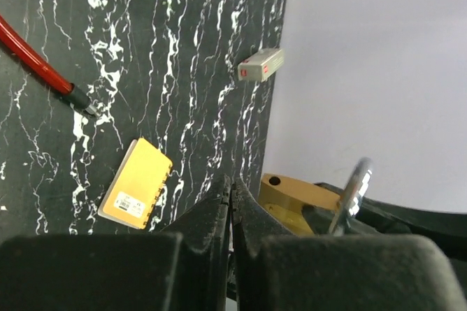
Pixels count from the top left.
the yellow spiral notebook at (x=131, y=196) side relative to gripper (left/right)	Left
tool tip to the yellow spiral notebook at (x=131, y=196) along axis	12.0 centimeters
